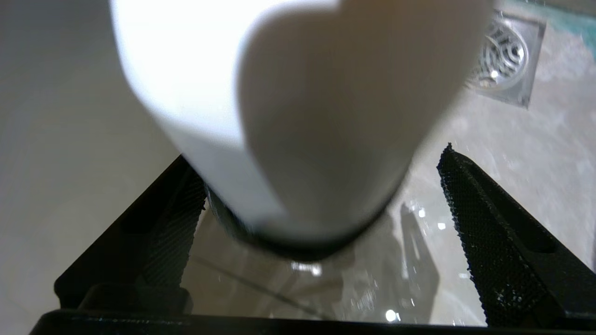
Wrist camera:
Point to the steel floor drain, then give the depth in metres.

(504,57), 0.305 metres

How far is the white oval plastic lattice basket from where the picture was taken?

White oval plastic lattice basket not visible.

